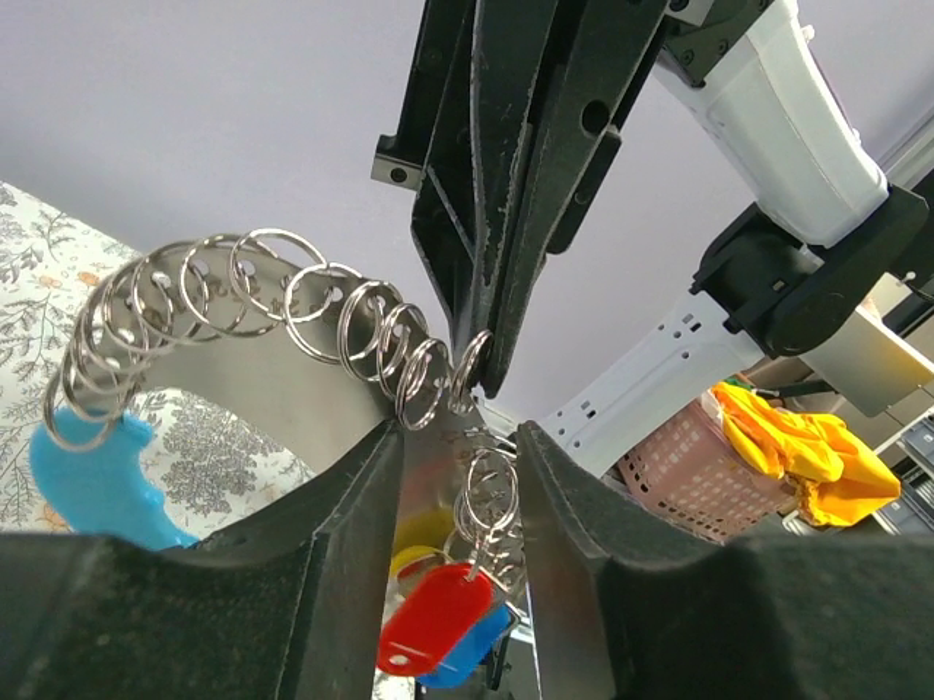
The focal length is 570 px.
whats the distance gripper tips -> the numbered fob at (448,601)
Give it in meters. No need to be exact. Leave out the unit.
0.06
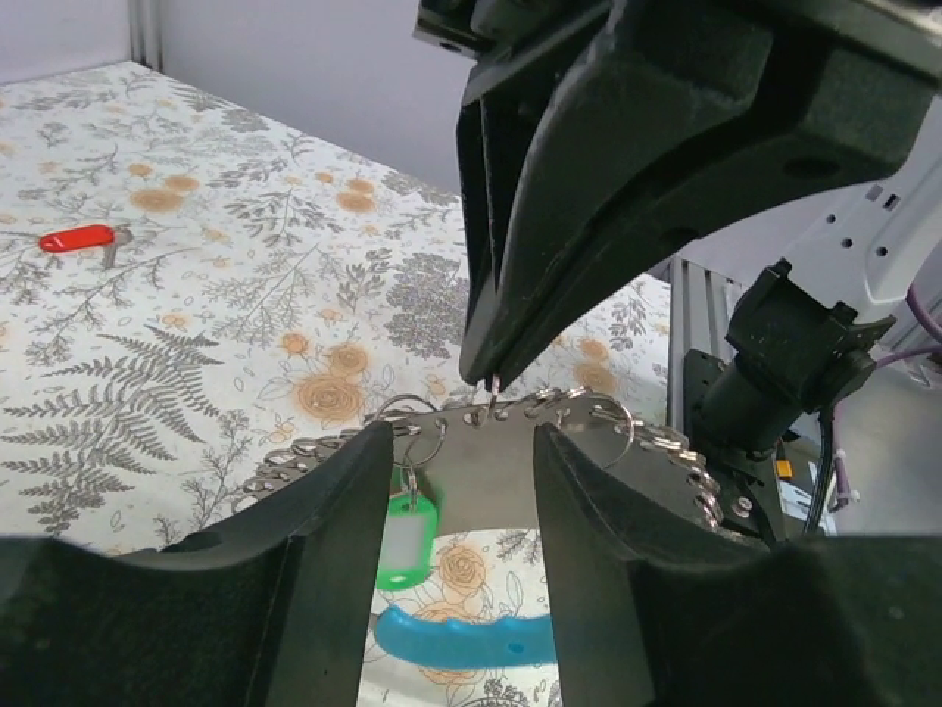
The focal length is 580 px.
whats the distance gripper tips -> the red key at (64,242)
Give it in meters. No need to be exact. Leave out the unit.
0.41
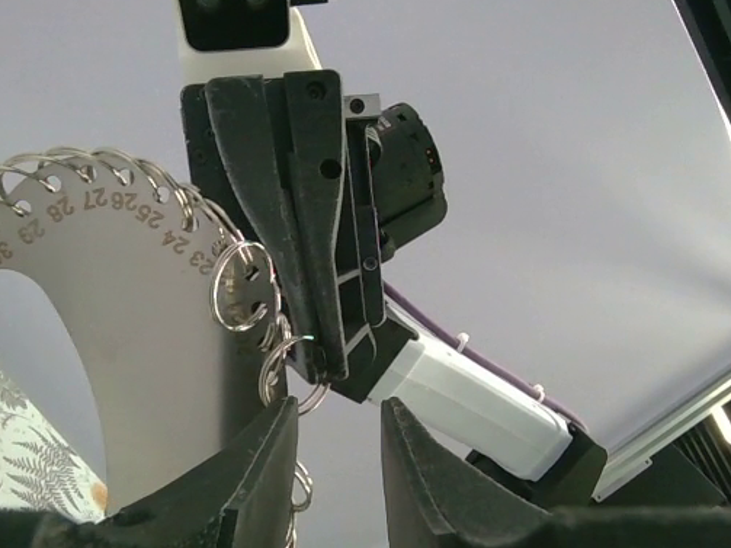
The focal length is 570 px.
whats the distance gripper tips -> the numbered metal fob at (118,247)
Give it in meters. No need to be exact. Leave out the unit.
0.07
